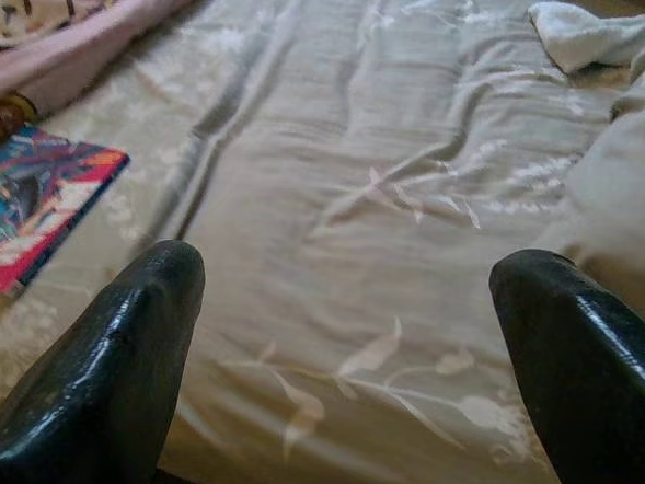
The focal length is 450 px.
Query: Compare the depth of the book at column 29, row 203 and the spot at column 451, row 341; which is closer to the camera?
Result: the spot at column 451, row 341
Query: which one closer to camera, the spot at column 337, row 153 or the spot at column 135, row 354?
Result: the spot at column 135, row 354
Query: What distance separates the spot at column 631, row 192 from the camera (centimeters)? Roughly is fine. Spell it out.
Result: thirty-one centimetres
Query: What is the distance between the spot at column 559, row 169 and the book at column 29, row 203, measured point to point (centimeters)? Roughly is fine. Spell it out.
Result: fifty-eight centimetres
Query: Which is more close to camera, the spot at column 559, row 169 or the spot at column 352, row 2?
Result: the spot at column 559, row 169
